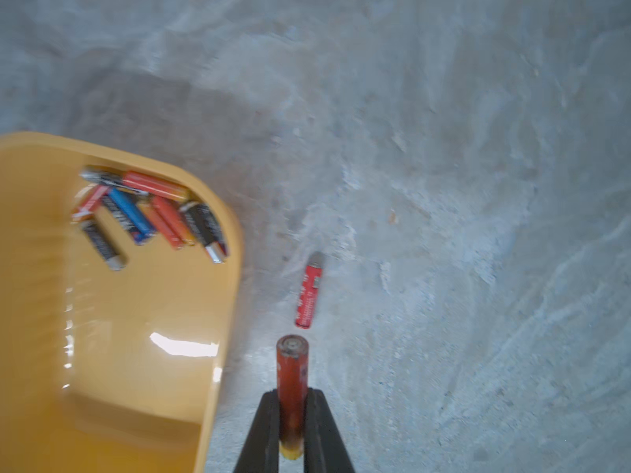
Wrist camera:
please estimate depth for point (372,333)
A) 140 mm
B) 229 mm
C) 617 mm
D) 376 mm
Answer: B) 229 mm
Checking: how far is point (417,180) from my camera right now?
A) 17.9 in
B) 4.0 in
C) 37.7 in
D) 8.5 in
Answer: D) 8.5 in
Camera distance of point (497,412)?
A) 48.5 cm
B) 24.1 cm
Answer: B) 24.1 cm
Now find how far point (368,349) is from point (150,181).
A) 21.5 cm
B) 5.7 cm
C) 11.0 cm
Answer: A) 21.5 cm
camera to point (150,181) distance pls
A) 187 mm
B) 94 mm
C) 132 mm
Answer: A) 187 mm
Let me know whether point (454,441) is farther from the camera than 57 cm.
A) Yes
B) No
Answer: B) No
